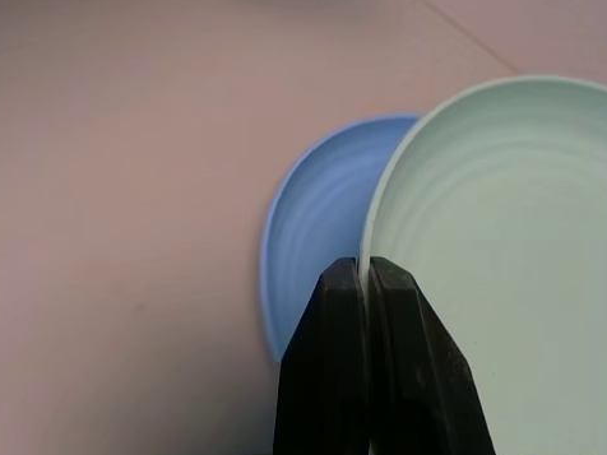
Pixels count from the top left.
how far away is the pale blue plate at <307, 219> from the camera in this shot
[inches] about 8.3 inches
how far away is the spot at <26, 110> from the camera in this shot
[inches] about 8.4 inches
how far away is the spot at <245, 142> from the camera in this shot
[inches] about 9.5 inches
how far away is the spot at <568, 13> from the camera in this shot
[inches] about 16.9 inches
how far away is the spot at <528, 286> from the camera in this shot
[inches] about 7.2 inches
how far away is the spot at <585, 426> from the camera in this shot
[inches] about 6.6 inches
